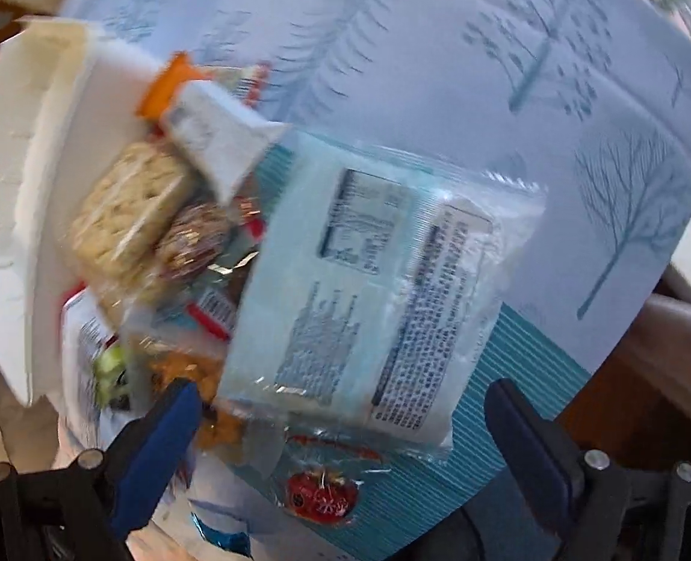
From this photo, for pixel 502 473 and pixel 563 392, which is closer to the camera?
pixel 563 392

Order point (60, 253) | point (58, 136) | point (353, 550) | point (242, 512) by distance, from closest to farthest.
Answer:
1. point (58, 136)
2. point (60, 253)
3. point (353, 550)
4. point (242, 512)

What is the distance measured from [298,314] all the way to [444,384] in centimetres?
7.5

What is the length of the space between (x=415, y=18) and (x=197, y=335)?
230 mm

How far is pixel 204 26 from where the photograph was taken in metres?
0.209

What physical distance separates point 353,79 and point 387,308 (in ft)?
0.426

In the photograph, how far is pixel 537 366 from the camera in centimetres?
18.2

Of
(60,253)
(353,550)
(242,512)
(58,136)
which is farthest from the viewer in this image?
(242,512)

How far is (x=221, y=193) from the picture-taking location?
6.79 inches

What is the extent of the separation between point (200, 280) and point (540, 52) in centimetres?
24.6

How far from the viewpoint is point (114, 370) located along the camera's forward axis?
0.212 metres

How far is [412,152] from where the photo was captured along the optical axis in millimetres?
185

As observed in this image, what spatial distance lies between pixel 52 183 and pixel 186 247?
10.0 centimetres

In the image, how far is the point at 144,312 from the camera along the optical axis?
0.208m

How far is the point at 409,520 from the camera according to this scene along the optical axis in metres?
0.221

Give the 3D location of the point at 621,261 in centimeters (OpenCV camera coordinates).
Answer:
(15.1, -1.0, 16.0)

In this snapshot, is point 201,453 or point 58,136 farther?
point 201,453

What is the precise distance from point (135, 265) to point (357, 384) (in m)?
0.148

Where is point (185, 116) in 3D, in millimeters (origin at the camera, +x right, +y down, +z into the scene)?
(-92, -94, 183)

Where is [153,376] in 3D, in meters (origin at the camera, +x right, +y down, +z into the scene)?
(-0.126, 0.063, 0.213)

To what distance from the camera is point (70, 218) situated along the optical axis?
0.632 feet

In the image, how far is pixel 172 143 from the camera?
8.33 inches
